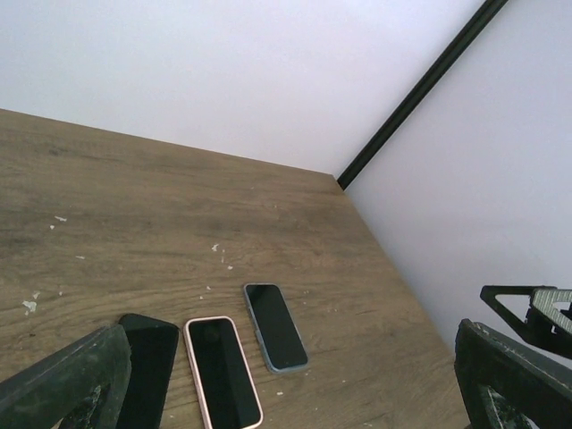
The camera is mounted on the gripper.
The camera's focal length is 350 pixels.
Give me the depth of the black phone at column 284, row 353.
Close to 52.3 cm.

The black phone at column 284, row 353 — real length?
It's about 14.9 cm long.

